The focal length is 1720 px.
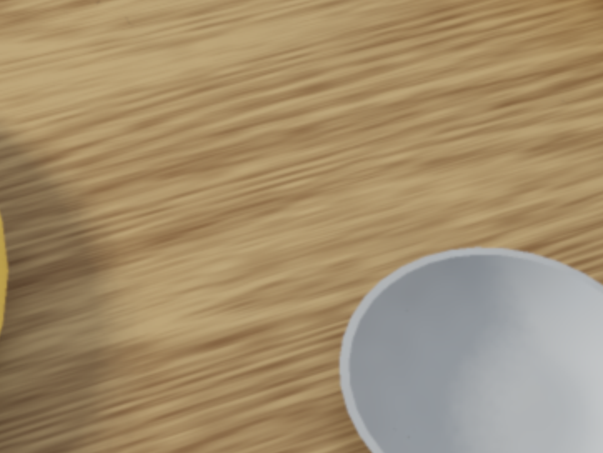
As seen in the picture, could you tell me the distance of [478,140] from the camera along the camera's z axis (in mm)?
652

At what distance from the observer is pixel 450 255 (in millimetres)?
586

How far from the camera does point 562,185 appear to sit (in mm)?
641

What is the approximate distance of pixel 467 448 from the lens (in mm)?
558

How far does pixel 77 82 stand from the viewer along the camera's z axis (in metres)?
0.652

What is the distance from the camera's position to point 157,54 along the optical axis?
66.5cm

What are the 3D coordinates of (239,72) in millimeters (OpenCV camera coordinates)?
(-24, -60, 663)

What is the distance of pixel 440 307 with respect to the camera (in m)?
0.587

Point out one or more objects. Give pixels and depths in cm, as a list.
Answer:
- bowl (507, 387): 57.5 cm

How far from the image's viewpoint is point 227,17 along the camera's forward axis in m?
0.682
